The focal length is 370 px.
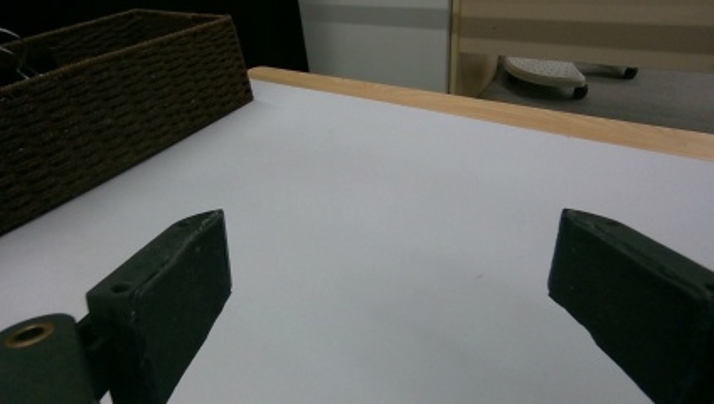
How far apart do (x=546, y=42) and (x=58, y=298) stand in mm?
1460

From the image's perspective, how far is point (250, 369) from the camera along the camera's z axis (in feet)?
0.739

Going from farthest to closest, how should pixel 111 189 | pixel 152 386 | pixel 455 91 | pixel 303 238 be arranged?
1. pixel 455 91
2. pixel 111 189
3. pixel 303 238
4. pixel 152 386

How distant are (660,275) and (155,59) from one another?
49.7cm

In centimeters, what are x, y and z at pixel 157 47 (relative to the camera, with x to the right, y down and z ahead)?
(-23.2, -18.0, 42.5)

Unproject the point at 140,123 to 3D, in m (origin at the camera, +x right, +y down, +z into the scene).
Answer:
(-0.256, -0.093, 0.432)

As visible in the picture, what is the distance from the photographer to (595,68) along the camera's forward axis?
1.877 meters

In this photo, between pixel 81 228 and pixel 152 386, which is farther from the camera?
pixel 81 228

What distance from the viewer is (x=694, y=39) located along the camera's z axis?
1.041m

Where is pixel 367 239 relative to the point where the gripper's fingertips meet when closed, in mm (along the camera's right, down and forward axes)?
(1, 25, 188)

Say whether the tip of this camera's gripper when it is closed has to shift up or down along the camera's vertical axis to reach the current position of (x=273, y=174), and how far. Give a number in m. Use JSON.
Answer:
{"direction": "up", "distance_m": 0.036}

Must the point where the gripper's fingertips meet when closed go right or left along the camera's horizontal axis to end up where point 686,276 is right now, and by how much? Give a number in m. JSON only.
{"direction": "right", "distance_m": 0.050}

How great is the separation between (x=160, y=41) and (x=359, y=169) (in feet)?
0.926

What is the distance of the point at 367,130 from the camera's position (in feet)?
1.455

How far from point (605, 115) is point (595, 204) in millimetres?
1529

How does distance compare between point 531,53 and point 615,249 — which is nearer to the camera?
point 615,249

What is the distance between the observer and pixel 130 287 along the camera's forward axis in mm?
62

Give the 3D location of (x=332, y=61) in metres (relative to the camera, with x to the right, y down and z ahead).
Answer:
(-0.112, -0.661, 1.723)

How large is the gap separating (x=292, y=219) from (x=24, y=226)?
28.5 cm

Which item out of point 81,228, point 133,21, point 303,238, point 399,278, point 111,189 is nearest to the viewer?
point 399,278

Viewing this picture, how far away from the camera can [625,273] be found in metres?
0.074

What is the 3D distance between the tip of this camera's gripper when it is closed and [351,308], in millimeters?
155

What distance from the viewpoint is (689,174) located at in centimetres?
31.4

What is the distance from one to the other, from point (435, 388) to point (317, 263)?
0.125 meters

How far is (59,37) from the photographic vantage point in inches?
21.45

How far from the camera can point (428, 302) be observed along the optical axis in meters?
0.248

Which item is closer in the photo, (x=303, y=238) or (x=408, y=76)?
(x=303, y=238)
